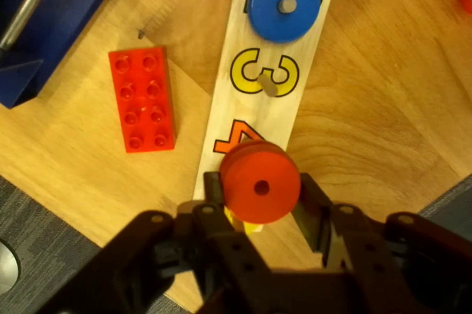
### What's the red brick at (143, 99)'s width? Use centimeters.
~3.3 cm

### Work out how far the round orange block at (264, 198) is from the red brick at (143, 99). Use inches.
~3.6 in

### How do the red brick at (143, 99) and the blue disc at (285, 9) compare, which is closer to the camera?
the blue disc

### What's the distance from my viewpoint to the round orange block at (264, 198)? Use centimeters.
~16.6 cm

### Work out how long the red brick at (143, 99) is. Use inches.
~2.5 in

